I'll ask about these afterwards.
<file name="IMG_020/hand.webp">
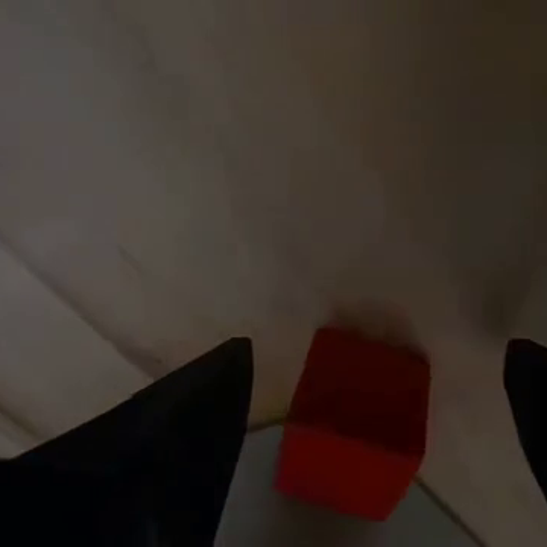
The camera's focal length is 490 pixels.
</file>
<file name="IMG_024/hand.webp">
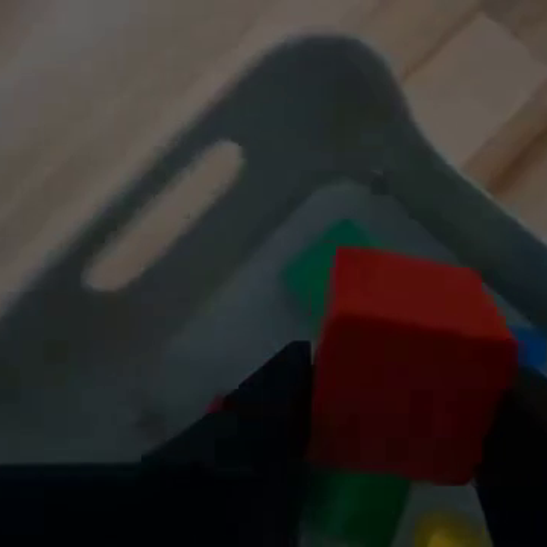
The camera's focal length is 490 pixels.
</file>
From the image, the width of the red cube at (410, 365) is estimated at three centimetres.
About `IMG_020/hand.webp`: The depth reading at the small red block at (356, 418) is ten centimetres.
